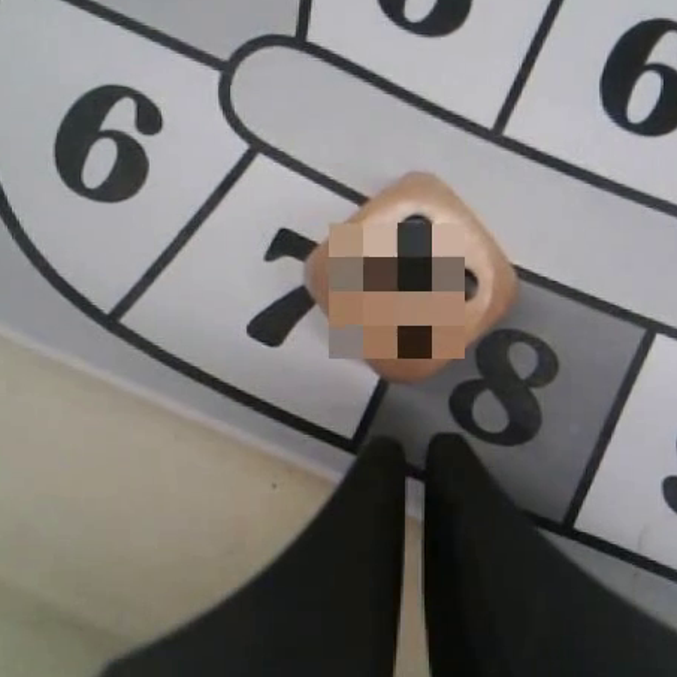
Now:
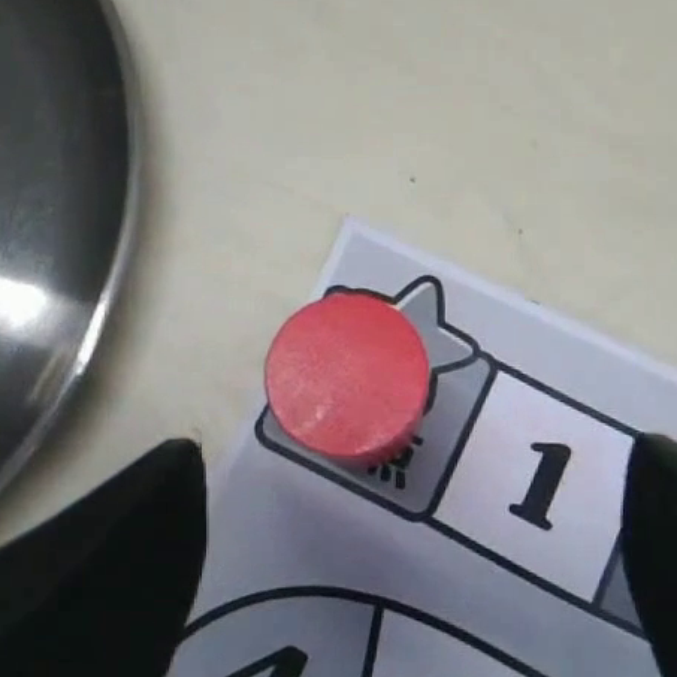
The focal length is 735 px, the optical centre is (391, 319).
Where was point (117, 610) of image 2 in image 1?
on the gripper
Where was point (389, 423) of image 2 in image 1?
out of view
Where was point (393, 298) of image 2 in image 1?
out of view
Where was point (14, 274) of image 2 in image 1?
out of view
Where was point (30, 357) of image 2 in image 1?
out of view
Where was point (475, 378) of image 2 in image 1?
out of view
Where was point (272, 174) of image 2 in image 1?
out of view
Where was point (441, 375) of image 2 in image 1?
out of view
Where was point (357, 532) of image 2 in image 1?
out of view
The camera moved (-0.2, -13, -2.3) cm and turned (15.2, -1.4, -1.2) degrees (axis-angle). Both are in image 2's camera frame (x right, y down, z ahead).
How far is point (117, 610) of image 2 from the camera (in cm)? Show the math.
In image 1: it moves with the camera, so can't triangulate
Depth ≈ 8.7 cm
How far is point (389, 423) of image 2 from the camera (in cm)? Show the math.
In image 1: out of view, so can't triangulate
Depth ≈ 14.8 cm
